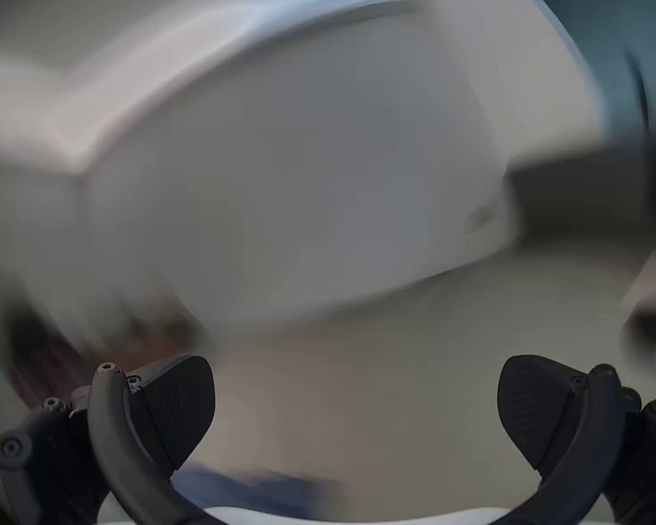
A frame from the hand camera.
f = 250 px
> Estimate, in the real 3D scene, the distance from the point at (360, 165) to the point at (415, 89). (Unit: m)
Somewhere around 0.64 m.
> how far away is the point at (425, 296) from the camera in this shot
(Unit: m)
The point at (425, 296) sits about 1.13 m away.
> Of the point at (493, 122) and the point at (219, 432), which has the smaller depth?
Going with the point at (219, 432).
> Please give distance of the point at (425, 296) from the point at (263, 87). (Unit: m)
They're about 1.54 m apart.
